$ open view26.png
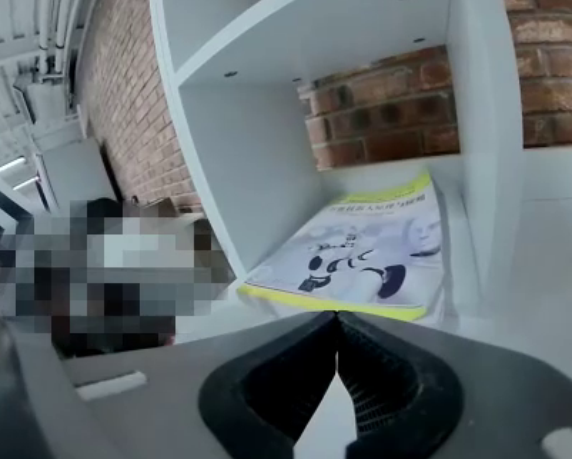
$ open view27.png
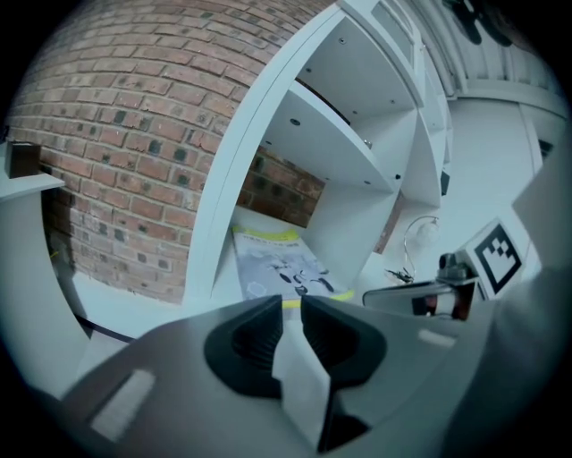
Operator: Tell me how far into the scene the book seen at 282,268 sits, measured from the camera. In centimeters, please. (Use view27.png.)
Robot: 22.7 centimetres.
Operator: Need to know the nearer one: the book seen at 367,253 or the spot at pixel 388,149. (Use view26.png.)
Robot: The book seen at 367,253 is closer to the camera.
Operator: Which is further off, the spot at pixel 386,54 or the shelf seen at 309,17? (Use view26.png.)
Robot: The spot at pixel 386,54 is more distant.
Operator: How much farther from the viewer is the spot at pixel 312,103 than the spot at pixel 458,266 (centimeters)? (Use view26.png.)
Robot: That's about 26.6 centimetres.
